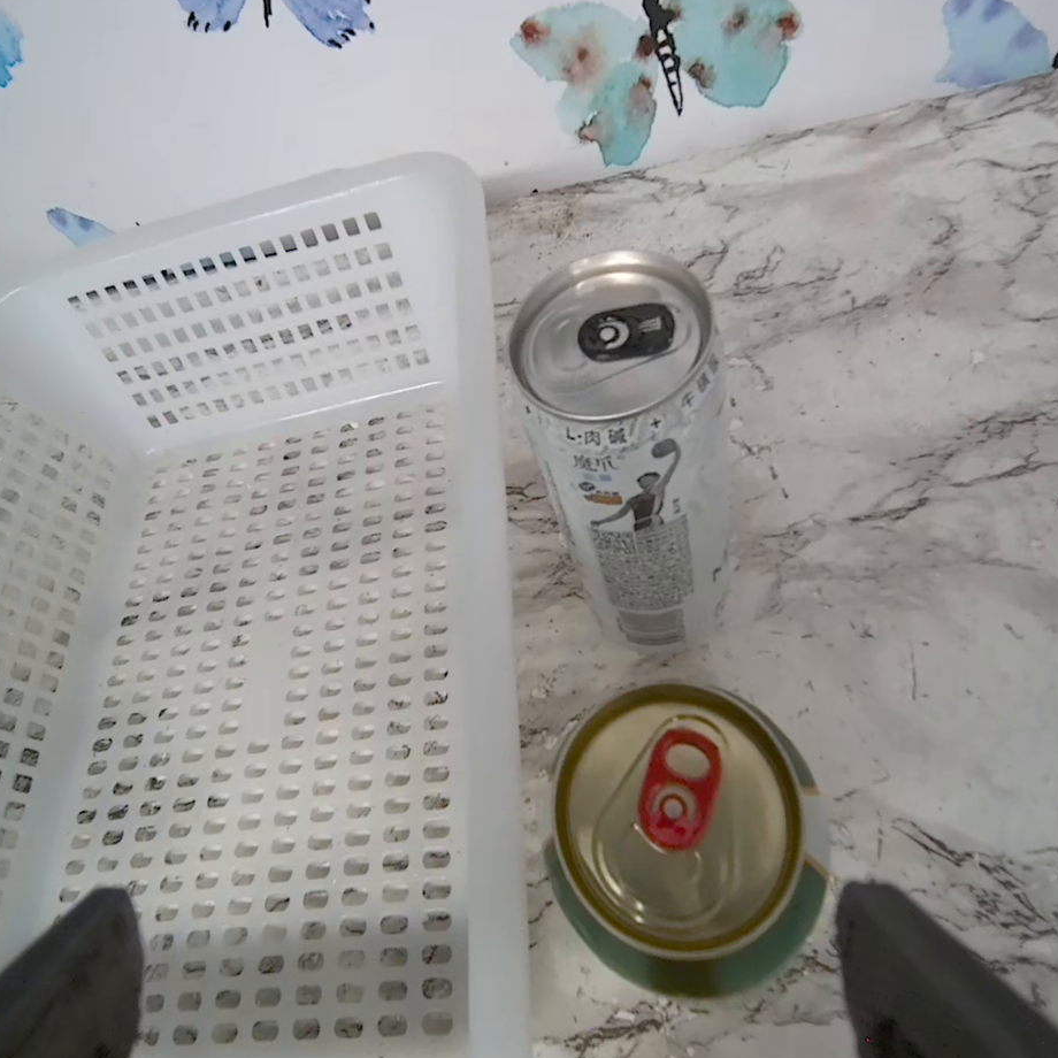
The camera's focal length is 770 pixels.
Question: Is the width of the gold-topped can at pixel 690,835 greater than 40mm? True or false?
Answer: true

Question: Keeping the camera still, which direction would the gold-topped can at pixel 690,835 have to move to be centred left-to-right in the image? Answer left or right.
Answer: left

Question: Imagine the robot picked up the tall silver can at pixel 614,332 and placed it at the white basket at pixel 154,662. Would it have moved the object closer to the camera or farther from the camera?
Answer: farther

Question: Is the tall silver can at pixel 614,332 too wide to fit between gripper fingers that open to 20mm? True or false?
Answer: true

Question: is the tall silver can at pixel 614,332 down or up from the gold-topped can at pixel 690,835 in the frame
Answer: up

